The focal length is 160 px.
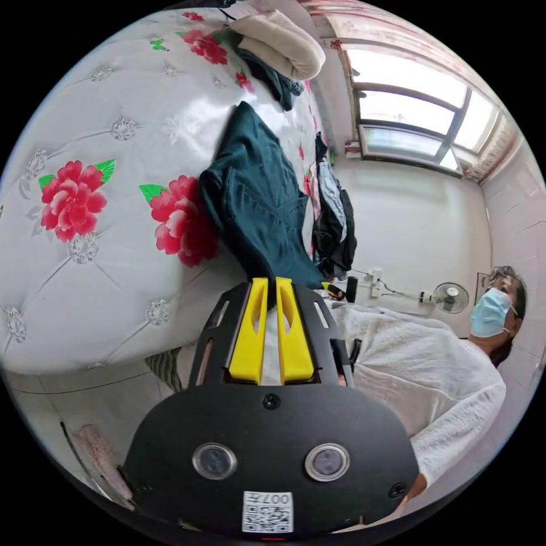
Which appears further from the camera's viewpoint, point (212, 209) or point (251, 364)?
point (212, 209)

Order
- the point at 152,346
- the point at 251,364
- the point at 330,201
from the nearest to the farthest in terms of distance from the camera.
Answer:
the point at 251,364, the point at 152,346, the point at 330,201

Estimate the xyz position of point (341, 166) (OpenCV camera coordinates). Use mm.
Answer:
(979, -1593, 1880)

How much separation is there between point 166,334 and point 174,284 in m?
0.075

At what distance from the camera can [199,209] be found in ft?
0.728

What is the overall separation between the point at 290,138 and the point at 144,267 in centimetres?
69.9

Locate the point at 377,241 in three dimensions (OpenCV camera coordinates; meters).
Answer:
(1.307, -0.447, 1.749)

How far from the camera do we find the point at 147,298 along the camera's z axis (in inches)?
6.26

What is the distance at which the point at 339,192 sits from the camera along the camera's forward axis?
1092mm

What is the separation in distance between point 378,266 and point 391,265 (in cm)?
17.5

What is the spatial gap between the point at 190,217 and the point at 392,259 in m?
2.168

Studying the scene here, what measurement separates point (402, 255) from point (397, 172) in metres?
1.172

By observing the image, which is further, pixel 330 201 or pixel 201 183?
pixel 330 201

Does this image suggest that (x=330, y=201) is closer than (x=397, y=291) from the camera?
Yes

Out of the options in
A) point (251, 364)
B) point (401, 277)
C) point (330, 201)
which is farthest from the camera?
point (401, 277)

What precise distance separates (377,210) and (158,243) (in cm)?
230.3

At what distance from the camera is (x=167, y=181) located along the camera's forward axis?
0.164 m

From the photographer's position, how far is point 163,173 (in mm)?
154

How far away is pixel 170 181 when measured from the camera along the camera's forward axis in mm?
168

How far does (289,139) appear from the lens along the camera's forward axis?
0.503 m

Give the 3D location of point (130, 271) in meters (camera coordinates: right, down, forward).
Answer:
(-0.164, -0.006, 0.138)

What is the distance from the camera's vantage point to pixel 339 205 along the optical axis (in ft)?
3.466

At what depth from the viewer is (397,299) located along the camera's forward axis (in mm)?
1620
